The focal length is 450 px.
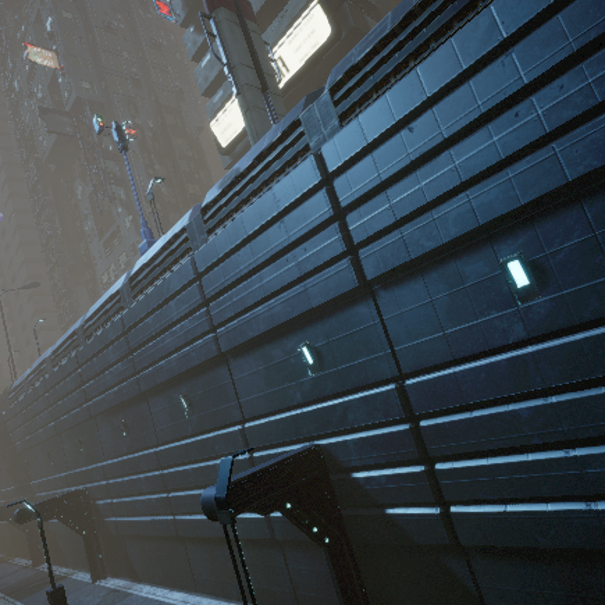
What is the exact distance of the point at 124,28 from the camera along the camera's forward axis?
177 feet

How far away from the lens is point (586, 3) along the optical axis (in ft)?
25.4

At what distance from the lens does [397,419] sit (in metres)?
10.3

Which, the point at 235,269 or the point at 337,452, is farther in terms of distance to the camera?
the point at 235,269

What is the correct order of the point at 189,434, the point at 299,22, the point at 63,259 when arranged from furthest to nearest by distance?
the point at 63,259 → the point at 299,22 → the point at 189,434

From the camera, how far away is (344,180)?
10.8 metres

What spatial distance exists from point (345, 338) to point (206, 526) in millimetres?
9647

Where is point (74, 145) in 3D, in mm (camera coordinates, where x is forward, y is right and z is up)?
(51956, -27382, 18659)

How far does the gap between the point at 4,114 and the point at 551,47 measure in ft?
308

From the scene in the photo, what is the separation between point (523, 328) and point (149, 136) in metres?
50.8

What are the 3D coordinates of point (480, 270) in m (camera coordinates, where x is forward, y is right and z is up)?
(9.15, 3.43, 0.59)

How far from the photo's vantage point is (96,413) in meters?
21.4

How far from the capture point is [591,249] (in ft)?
26.2

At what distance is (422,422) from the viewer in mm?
9953

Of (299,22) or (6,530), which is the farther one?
(6,530)

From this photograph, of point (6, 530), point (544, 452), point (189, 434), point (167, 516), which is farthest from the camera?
point (6, 530)

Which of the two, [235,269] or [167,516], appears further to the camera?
[167,516]

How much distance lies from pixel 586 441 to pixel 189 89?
203ft

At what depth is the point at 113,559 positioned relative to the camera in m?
22.0

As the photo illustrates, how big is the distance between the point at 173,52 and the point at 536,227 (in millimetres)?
62866

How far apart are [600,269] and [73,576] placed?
29.9 m

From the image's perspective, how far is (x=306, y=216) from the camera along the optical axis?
1165 centimetres

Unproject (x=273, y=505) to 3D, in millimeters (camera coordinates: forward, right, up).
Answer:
(10317, -725, -4866)
